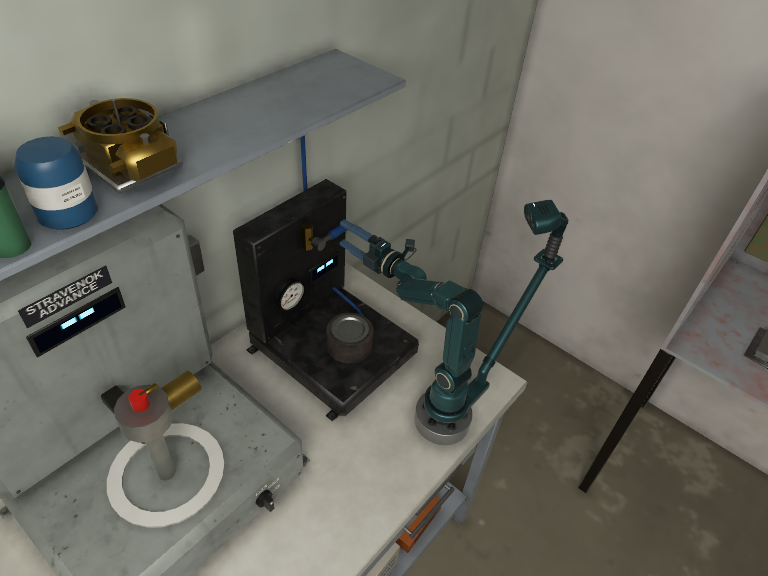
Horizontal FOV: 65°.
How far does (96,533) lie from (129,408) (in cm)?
29.2

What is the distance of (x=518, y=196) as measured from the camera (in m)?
2.69

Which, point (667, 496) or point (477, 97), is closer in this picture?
point (477, 97)

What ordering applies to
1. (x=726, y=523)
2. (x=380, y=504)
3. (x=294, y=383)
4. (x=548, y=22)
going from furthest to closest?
(x=726, y=523) → (x=548, y=22) → (x=294, y=383) → (x=380, y=504)

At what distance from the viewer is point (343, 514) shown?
138.4 centimetres

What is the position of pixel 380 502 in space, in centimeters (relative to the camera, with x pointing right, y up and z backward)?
(-0.8, -50.6, -141.1)

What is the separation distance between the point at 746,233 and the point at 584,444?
3.565 feet

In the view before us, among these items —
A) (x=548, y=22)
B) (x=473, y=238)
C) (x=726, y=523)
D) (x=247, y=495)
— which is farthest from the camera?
(x=473, y=238)

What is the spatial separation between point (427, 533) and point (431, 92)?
1.48m

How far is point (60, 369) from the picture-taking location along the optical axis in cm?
112.6

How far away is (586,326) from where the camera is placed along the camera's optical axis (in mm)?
2804

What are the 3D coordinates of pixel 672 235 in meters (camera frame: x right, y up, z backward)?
(1.105, 0.201, -2.290)

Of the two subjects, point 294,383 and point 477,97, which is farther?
point 477,97

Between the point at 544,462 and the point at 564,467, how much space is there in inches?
3.30

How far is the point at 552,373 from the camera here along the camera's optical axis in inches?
113.13

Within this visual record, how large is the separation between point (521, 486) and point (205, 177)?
1.91 metres

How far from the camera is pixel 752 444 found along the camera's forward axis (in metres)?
2.52

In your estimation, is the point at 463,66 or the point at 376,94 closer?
the point at 376,94

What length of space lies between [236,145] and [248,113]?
0.13m

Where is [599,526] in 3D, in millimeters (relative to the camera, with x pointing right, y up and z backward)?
(843, -933, -2341)

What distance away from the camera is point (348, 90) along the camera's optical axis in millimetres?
1345

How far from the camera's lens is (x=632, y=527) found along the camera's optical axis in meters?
2.35

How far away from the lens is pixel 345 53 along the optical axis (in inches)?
58.48
